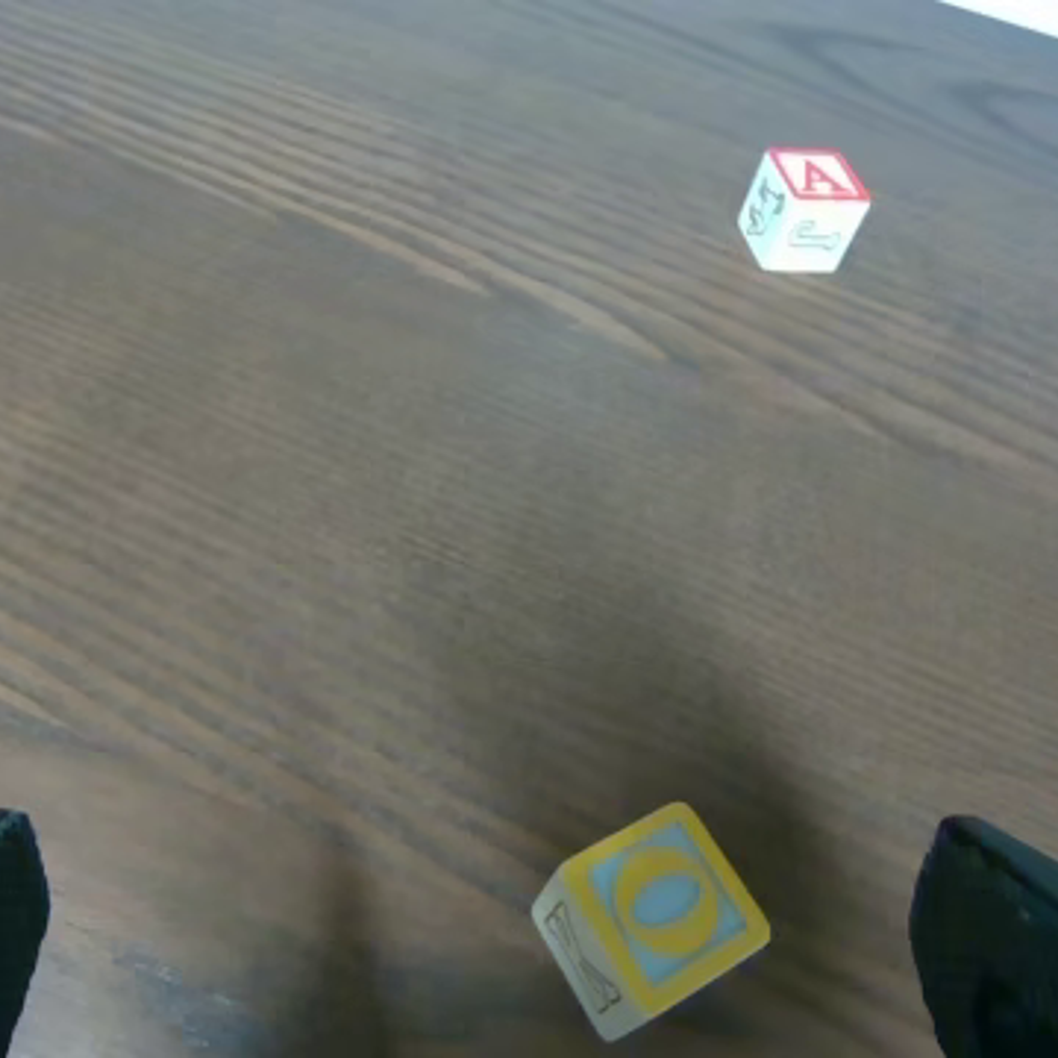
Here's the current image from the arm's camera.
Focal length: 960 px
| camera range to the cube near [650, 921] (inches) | 6.7 |
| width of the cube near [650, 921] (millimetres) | 38 |
